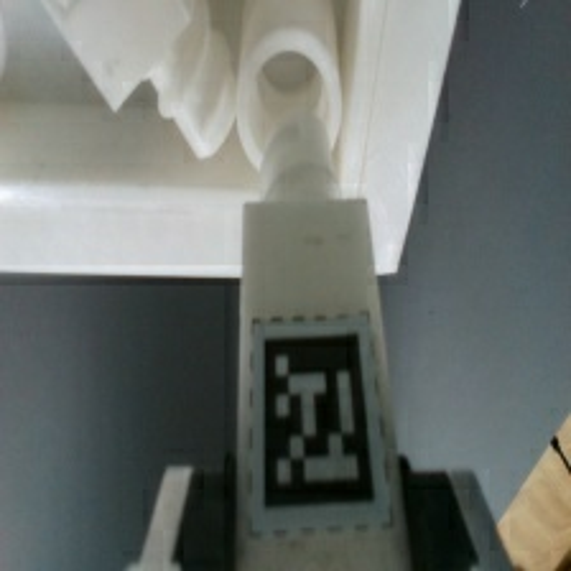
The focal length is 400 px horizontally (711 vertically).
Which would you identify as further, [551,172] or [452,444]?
[452,444]

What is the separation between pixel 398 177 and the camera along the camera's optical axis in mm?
140

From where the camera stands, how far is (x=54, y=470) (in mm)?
292

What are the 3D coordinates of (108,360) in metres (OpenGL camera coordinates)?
(-0.106, -0.026, -0.235)

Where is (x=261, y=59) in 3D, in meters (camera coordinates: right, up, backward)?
(-0.008, 0.037, -0.121)

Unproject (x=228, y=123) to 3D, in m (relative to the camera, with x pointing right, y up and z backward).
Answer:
(-0.020, 0.029, -0.131)

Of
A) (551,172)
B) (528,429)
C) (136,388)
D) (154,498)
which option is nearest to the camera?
(551,172)

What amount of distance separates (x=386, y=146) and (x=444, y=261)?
8.7 cm

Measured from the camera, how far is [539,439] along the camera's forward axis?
0.292 meters

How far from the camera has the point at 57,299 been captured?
0.211 meters

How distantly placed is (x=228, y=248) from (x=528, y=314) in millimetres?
175

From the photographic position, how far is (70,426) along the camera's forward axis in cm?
26.6

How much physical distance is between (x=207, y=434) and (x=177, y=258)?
0.456 feet

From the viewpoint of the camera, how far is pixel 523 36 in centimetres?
15.1

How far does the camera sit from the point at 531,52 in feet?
0.506

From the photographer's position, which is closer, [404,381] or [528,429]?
[404,381]

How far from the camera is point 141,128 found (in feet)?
0.476

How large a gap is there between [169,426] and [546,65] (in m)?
0.236

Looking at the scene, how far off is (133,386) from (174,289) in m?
0.062

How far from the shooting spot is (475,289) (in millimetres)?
215

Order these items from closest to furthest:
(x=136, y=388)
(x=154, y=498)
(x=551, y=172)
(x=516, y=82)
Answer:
(x=516, y=82), (x=551, y=172), (x=136, y=388), (x=154, y=498)

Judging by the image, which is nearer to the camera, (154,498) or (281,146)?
(281,146)

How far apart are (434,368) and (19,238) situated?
0.215 meters
